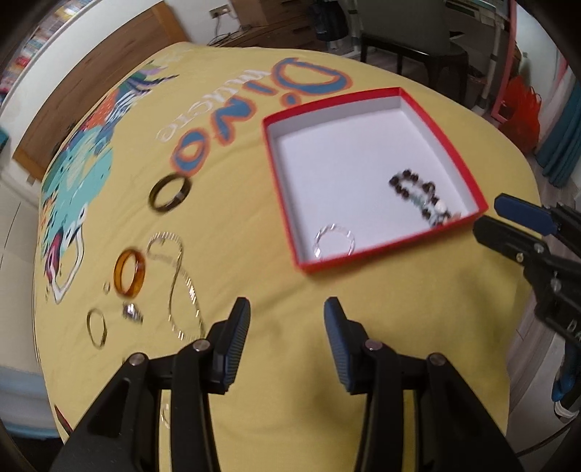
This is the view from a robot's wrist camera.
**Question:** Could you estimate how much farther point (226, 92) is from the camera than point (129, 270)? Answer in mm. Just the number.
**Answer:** 121

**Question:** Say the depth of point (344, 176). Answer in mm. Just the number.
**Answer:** 243

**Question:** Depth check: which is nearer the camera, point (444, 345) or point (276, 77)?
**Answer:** point (444, 345)

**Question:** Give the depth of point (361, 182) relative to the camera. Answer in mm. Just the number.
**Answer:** 235

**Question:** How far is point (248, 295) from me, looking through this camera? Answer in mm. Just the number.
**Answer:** 218

